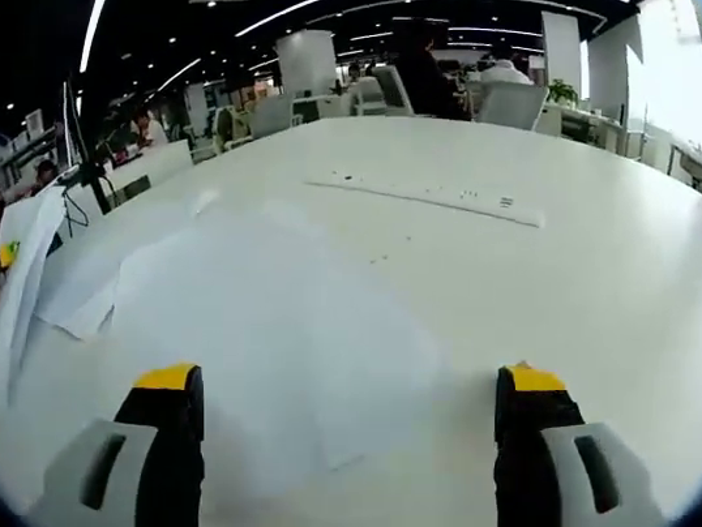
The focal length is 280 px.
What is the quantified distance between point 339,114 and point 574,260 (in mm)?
3451

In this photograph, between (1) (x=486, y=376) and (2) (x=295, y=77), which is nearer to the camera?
(1) (x=486, y=376)

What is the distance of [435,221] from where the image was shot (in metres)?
0.242

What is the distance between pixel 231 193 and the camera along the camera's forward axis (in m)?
0.368

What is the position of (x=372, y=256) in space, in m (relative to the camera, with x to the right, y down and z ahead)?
(0.016, -0.005, 0.208)

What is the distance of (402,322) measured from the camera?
154mm

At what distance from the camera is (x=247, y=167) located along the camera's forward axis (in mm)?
489

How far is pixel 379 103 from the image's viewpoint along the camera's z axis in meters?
2.968

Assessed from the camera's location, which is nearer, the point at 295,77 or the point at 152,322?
the point at 152,322

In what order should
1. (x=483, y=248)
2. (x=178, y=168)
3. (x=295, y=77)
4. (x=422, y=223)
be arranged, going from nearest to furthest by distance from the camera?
1. (x=483, y=248)
2. (x=422, y=223)
3. (x=178, y=168)
4. (x=295, y=77)

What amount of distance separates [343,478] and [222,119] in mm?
2663

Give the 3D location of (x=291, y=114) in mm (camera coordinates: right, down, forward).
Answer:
(-496, -1238, 2009)

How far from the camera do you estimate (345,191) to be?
1.056 ft

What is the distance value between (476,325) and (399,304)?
0.160 feet

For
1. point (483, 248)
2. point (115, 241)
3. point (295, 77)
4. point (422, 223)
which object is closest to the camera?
point (483, 248)

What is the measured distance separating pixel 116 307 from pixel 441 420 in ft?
0.876

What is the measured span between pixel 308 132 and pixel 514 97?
76.7 centimetres

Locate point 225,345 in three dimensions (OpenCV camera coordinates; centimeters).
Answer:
(-7.6, 5.0, 15.0)

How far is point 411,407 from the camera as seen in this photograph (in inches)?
4.39

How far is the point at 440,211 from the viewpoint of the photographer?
25.4cm

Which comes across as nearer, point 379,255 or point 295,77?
point 379,255

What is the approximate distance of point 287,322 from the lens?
0.162 meters

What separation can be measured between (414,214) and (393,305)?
12.0 centimetres
